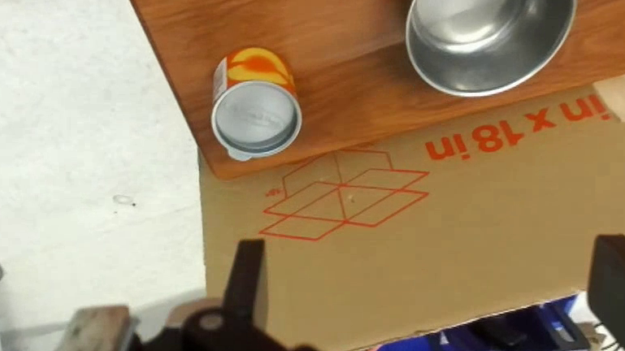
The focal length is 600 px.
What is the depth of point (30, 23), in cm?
112.1
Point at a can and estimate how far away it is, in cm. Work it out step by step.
Position in the image: (257, 114)
Endpoints: (241, 48), (264, 156)
Span in pixels = √((264 − 241)² + (156 − 48)²) = 110 px
Actual span ≈ 8.2 cm
Depth = focal length × actual span / span in pixels = 600 × 8.2 / 110 = 44.7 cm
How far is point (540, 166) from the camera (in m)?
0.49
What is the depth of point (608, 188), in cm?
46.5
